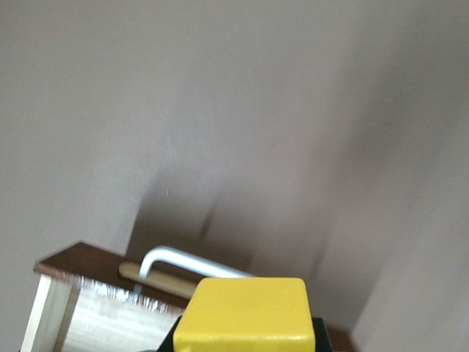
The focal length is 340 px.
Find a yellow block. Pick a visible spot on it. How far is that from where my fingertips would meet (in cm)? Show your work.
Where the fingertips would meet: pixel (252, 336), depth ≈ 16.4 cm
Yellow block: pixel (244, 336), depth ≈ 12.1 cm
Ahead = object depth − fingertip depth = 12.1 − 16.4 = -4.3 cm
Right of the fingertips ≈ 0.0 cm
Down from the fingertips ≈ -1.6 cm
Distance = √(ahead² + right² + down²) = √((-4.3)² + 0.0² + (-1.6)²) = 4.6 cm
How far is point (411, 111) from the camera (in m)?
0.455
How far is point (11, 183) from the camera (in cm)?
47.2
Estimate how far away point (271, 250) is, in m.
0.499
